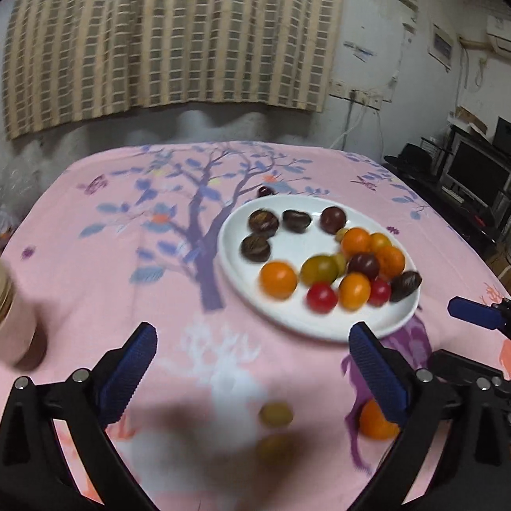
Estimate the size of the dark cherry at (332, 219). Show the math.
Actual span ~ 3.6 cm
Edge pixels: (324, 209), (340, 229)
Span in the image = sqrt((340 - 324)**2 + (229 - 209)**2) = 26 px
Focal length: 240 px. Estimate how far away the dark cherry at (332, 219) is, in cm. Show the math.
Distance = focal length * actual span / span in the image = 240 * 3.6 / 26 = 33.2 cm
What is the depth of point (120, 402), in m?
0.068
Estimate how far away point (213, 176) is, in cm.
44.0
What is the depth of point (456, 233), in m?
0.407
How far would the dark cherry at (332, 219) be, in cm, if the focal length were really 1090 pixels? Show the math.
Distance = focal length * actual span / span in the image = 1090 * 3.6 / 26 = 150.9 cm
